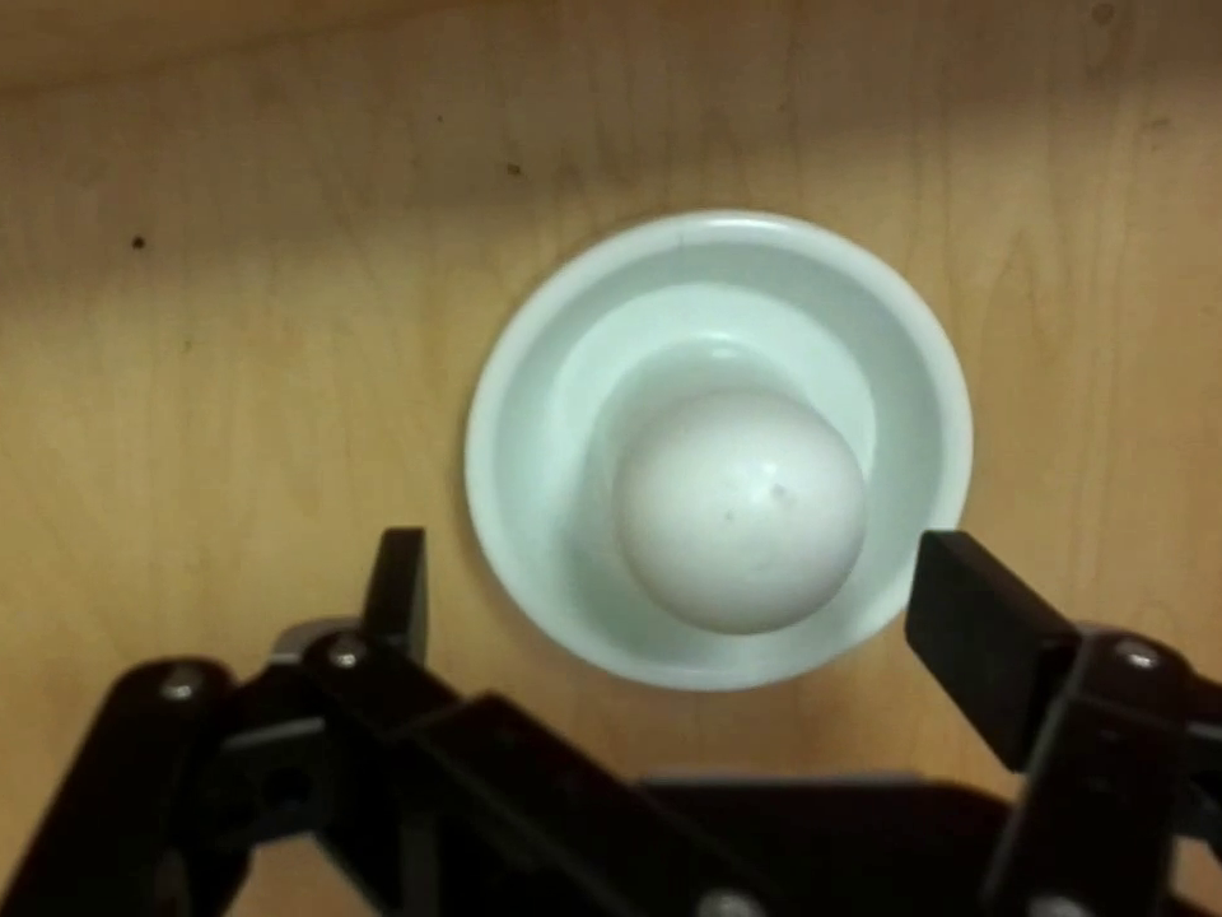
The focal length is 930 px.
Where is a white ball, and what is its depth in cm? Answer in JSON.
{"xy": [738, 510], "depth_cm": 14.9}
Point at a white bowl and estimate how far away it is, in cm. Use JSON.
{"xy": [728, 307], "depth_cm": 19.3}
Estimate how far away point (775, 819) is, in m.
0.090
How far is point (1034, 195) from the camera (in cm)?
18.9
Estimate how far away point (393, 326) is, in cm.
20.5
